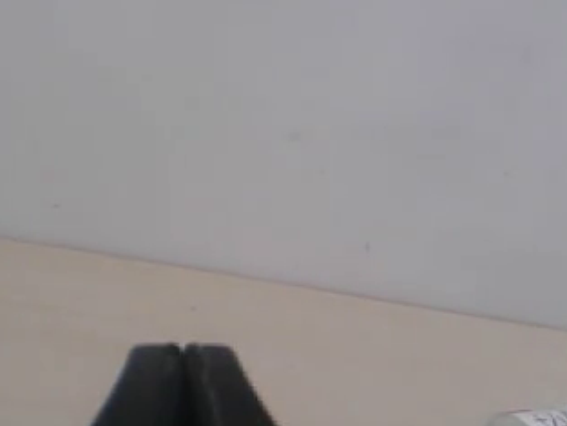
<question>Are the camera and the point at x=564, y=365 separated by more than 400 mm?</question>
<answer>Yes</answer>
<question>Measure the point at x=232, y=182 to the point at x=116, y=319, straight line. Give it in millimetres.</question>
<answer>About 151 mm</answer>
<question>Work out how much farther the point at x=379, y=200 lies from the camera than the point at x=116, y=319 does. Give it in millimetres.</question>
<answer>About 110 mm</answer>
<question>What is the depth value of the point at x=232, y=182? Give it in millimetres.</question>
<answer>About 700 mm</answer>
<question>In this picture, how far from the camera is the point at x=147, y=20? Give it in millimetres.</question>
<answer>About 637 mm</answer>
<question>Is the point at x=285, y=153 less than 500 mm away from where the picture was taken?</question>
<answer>No</answer>
<question>Is the point at x=109, y=316 less than 1000 mm from the camera?</question>
<answer>Yes</answer>
